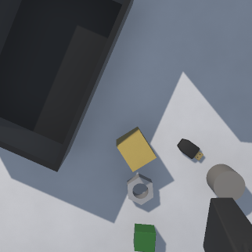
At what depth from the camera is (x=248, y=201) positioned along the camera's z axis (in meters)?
0.38

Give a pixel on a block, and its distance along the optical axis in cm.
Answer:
(135, 149), 33.7 cm

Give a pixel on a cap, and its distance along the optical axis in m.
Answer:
(225, 182), 0.352 m

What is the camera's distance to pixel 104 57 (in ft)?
0.92

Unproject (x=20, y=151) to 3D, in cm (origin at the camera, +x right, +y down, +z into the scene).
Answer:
(-8.9, 2.2, 28.9)

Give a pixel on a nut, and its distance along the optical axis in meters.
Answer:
(144, 195), 0.371 meters

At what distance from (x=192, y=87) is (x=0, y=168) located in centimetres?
22.2

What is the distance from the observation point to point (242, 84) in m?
0.37

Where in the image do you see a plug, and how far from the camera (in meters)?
(189, 149), 0.367 meters

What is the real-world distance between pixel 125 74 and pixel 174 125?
2.93 inches

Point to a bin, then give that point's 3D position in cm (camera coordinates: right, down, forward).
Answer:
[37, 51], at (-9.2, -7.7, 35.1)

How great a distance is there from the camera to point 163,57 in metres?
0.36

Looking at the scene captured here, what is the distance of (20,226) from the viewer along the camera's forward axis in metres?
0.38

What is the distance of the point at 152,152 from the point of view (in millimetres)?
338

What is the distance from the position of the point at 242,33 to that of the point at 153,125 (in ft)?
0.43

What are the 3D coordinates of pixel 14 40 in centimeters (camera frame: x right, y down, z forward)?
(-11.6, -8.8, 34.9)

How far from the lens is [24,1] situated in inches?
13.52

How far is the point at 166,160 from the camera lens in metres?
0.38

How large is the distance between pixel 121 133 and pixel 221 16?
0.513ft
